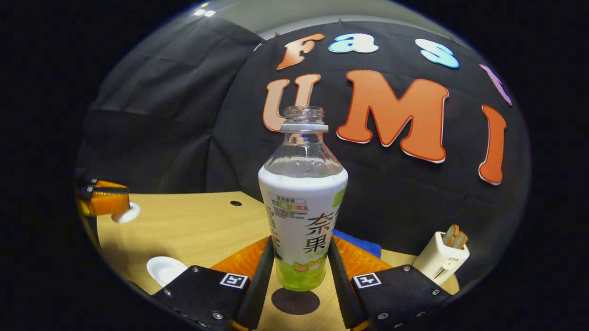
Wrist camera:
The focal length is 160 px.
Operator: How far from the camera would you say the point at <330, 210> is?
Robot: The point at <330, 210> sits about 0.090 meters away.
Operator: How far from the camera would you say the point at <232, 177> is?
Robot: The point at <232, 177> sits about 0.836 meters away.
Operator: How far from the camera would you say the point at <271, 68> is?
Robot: The point at <271, 68> sits about 0.748 meters away.
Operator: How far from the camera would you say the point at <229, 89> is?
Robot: The point at <229, 89> sits about 0.955 meters away.
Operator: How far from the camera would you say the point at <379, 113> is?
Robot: The point at <379, 113> sits about 0.415 meters away.
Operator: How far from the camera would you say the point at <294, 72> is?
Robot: The point at <294, 72> sits about 0.639 meters away.
